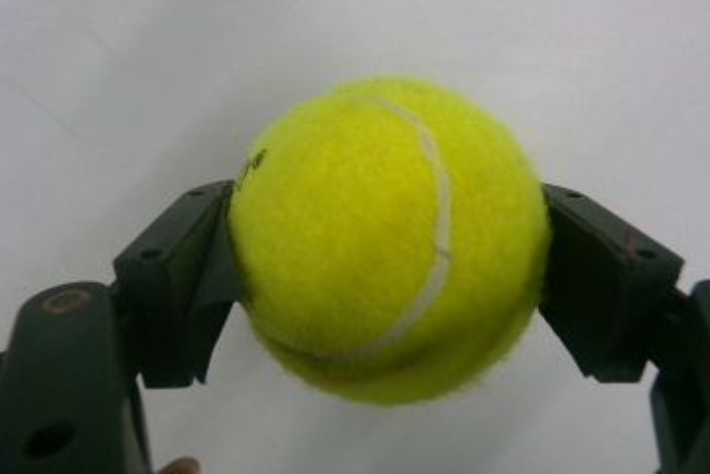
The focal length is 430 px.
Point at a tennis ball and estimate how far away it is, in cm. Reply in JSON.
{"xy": [389, 216], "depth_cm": 7.8}
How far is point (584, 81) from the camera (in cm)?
16.0
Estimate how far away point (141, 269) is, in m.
0.071
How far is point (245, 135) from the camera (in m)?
0.150
